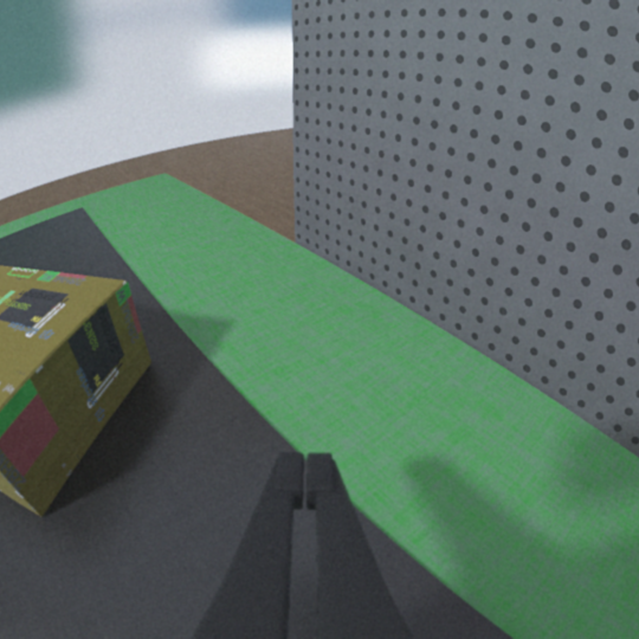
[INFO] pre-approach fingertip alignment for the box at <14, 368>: left 4.6 inches, up 0.5 inches
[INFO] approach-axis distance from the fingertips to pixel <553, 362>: 12.6 inches
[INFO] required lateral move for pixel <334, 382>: right
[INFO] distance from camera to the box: 5.0 inches
